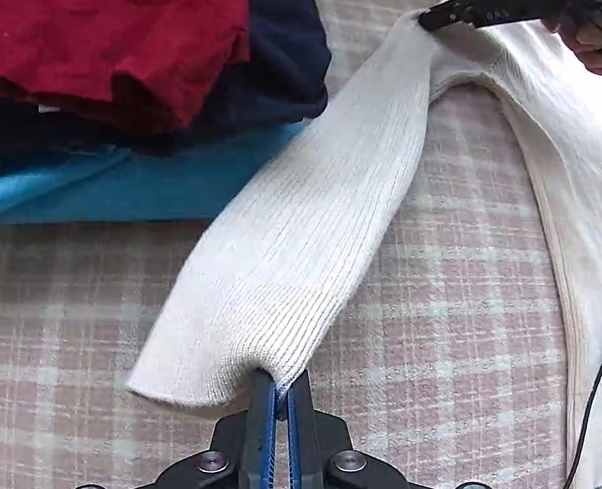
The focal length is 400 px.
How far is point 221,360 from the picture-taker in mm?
130

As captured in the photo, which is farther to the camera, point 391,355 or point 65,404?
point 391,355

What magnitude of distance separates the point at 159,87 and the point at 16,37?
103 millimetres

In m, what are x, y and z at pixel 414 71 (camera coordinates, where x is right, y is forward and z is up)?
(0.083, 0.266, 0.126)

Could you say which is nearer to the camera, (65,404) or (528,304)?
(65,404)

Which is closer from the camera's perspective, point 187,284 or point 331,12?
point 187,284

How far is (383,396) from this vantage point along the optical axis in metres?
0.219

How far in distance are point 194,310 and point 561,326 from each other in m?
0.272

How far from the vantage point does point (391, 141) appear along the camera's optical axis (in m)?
0.207

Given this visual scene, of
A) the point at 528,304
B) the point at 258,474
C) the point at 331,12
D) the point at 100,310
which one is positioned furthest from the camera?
the point at 331,12

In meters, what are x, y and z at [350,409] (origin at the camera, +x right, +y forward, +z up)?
(0.029, 0.213, -0.093)

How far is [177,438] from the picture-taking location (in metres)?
0.190

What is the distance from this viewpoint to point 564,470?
216 millimetres

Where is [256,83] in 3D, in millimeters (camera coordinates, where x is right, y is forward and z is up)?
(-21, 182, 78)

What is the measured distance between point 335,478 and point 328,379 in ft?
0.500

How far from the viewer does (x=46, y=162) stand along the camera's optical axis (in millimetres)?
173

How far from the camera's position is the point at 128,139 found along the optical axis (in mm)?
171

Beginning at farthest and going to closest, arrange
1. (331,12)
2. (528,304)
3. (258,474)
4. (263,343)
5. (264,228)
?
(331,12), (528,304), (264,228), (263,343), (258,474)

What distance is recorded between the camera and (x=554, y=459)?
0.218 m

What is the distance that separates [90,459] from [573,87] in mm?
575

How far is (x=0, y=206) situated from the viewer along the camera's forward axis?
0.162 m

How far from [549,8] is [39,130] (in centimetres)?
32.9

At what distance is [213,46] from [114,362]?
0.170 meters
